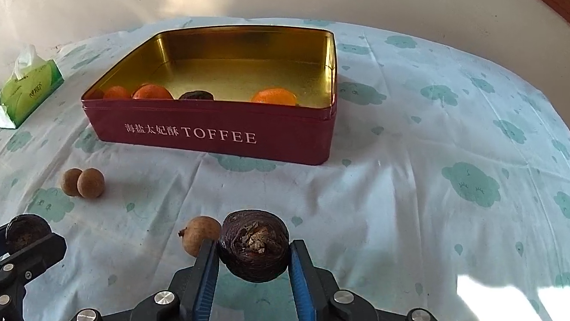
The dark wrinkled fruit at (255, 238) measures 31 millimeters across.
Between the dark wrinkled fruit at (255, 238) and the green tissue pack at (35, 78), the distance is 467 millimeters.
